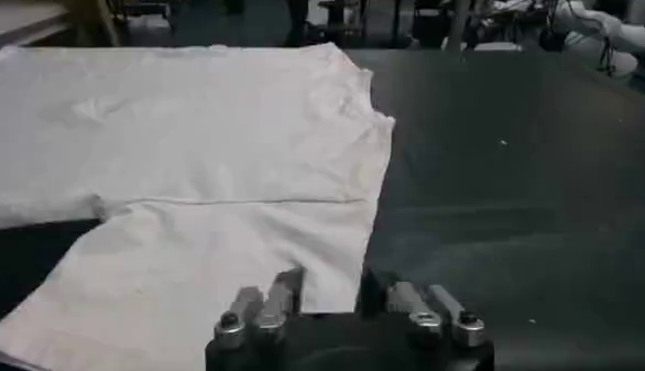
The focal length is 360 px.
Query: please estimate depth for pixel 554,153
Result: Approximately 0.34 metres.
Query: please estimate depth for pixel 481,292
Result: Approximately 0.22 metres.
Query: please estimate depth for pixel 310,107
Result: Approximately 0.41 metres.
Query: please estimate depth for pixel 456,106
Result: Approximately 0.42 metres.
